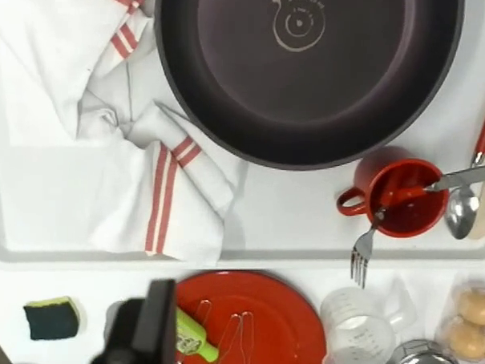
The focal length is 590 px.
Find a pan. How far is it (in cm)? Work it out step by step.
Location: (305, 63)
Edges: (159, 57), (453, 57)
Span in pixels = 453 − 159 = 294 px
Actual span ≈ 29.6 cm
Distance = focal length × actual span / span in pixels = 590 × 29.6 / 294 = 59.4 cm
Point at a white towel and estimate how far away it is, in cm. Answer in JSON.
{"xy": [45, 48], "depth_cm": 60.5}
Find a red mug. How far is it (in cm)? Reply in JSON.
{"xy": [406, 200], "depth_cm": 65.4}
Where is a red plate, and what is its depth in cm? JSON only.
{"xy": [288, 321], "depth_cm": 76.4}
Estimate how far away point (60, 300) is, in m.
0.773
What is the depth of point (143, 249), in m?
0.705
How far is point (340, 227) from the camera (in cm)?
72.7
